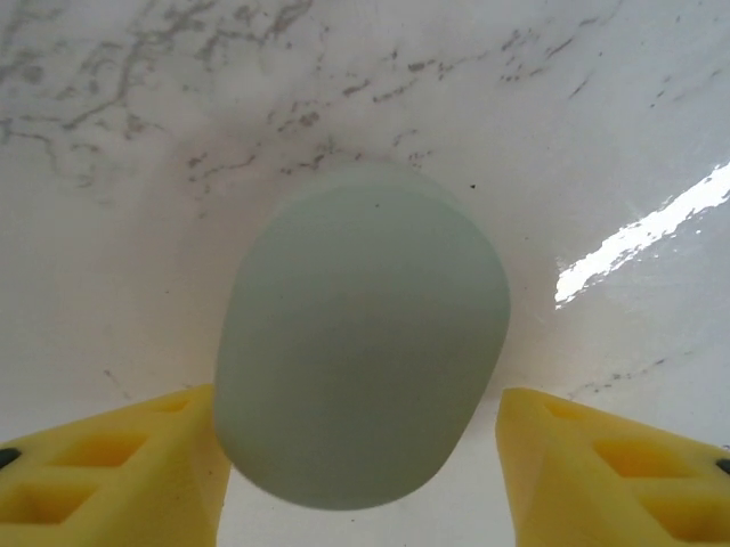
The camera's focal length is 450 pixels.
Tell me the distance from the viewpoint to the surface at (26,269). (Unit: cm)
8.6 centimeters
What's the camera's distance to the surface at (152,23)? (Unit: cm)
6.9 centimeters
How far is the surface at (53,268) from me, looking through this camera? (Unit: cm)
8.6 centimeters
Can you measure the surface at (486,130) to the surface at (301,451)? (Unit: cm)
6.0 centimeters
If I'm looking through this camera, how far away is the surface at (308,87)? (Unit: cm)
7.2 centimeters
